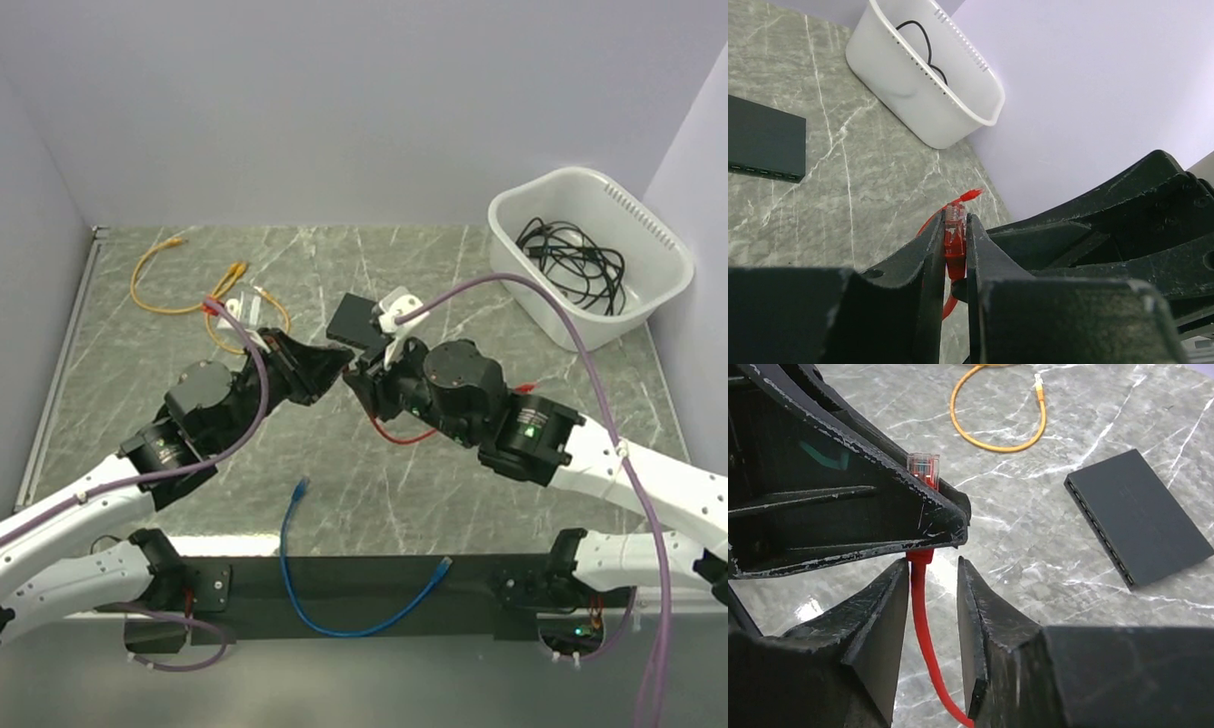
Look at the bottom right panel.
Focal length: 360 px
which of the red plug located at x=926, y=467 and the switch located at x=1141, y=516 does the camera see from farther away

I'd go with the switch.

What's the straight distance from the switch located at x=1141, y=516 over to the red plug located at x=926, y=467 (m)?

About 0.373m.

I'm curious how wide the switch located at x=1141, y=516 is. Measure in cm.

Somewhere near 10.5cm.

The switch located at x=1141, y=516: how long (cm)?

15.8cm end to end.

